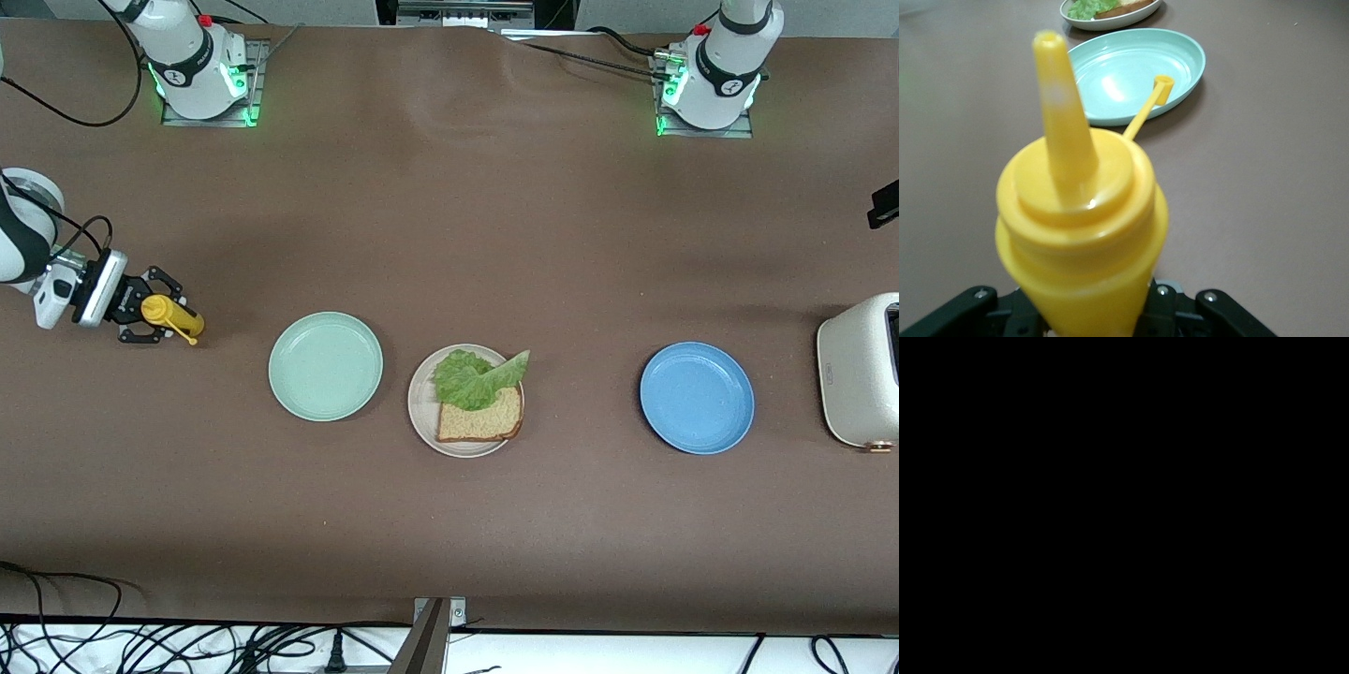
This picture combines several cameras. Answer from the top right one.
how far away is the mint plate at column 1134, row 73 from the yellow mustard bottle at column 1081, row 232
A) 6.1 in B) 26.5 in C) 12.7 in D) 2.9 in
C
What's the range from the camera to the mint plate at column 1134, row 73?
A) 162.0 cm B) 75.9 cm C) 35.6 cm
C
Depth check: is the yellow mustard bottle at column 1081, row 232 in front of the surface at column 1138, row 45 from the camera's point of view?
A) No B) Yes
B
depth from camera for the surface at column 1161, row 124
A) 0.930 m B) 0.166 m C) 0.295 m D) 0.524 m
C
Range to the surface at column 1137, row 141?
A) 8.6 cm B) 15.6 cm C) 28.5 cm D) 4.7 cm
C
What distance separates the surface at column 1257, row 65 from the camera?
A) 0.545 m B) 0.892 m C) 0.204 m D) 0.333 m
D
